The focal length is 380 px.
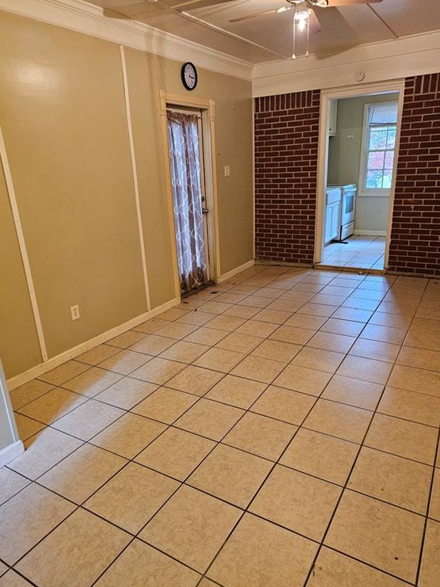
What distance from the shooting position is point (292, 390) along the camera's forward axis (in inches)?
95.7

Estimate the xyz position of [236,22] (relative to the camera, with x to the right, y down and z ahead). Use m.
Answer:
(0.14, -2.33, 3.30)

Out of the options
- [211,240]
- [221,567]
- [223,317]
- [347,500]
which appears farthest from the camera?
[211,240]

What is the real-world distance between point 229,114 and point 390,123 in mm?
3361

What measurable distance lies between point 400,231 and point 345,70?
197cm

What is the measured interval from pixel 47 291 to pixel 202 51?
2935mm

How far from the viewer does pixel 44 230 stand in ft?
8.66

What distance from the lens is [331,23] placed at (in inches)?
136

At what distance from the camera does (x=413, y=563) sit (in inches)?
53.4

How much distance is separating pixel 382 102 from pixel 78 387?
6.43m

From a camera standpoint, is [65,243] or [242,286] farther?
[242,286]

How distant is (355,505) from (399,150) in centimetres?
405

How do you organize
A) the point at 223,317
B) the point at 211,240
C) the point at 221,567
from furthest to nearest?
1. the point at 211,240
2. the point at 223,317
3. the point at 221,567

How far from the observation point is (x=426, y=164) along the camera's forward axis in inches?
169

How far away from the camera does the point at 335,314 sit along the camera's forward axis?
3.62m

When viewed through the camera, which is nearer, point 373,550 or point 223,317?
point 373,550

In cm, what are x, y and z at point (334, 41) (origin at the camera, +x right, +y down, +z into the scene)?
(120, -263, 400)

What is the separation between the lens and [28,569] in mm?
1402

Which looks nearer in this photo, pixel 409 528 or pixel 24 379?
pixel 409 528

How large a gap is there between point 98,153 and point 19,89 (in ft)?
2.21

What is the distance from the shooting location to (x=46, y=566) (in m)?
1.41

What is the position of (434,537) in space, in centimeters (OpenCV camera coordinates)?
(82, 93, 144)

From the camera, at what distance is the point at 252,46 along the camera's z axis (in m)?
4.02
